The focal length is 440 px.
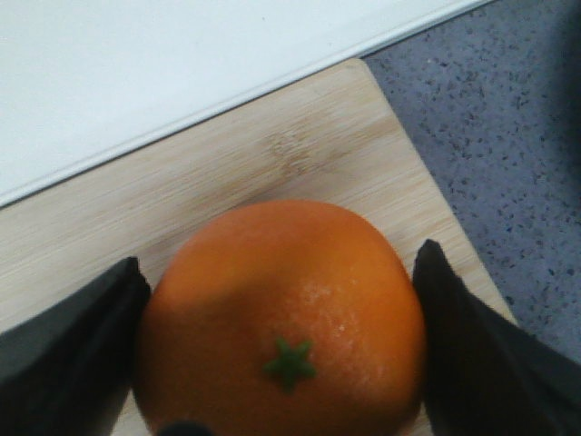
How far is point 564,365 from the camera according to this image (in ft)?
0.229

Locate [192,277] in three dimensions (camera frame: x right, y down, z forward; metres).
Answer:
(-0.021, 0.017, 0.095)

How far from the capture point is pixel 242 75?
183 millimetres

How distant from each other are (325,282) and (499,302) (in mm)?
93

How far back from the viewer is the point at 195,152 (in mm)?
164

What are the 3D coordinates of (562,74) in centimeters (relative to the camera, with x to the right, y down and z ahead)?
(11.7, -5.3, 19.3)

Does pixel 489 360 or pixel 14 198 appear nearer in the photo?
pixel 489 360

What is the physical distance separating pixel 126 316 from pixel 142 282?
0.033ft

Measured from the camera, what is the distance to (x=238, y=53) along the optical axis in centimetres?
18.6

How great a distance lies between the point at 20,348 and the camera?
70 millimetres

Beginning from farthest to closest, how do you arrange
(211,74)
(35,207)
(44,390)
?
1. (211,74)
2. (35,207)
3. (44,390)

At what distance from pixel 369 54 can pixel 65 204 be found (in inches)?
5.15

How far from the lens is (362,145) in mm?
167

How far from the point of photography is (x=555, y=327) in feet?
0.544

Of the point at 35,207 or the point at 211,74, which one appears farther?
the point at 211,74

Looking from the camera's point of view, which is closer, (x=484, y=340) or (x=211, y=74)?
(x=484, y=340)

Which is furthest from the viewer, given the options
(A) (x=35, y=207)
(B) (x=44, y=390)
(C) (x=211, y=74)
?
(C) (x=211, y=74)

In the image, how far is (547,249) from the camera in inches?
6.81

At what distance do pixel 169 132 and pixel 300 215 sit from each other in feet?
0.276

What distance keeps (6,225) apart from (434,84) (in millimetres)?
172

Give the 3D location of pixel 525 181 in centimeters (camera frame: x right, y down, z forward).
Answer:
(9.4, -0.7, 17.9)

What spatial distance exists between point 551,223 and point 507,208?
18 millimetres

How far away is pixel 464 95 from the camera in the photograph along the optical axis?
0.188m
